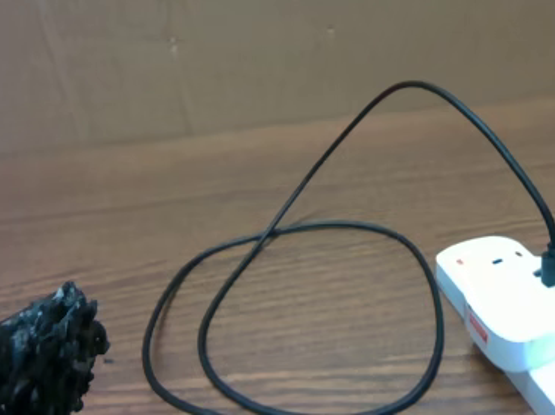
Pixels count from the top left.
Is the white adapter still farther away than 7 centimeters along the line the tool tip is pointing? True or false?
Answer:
true
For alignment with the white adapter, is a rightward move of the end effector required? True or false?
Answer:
true
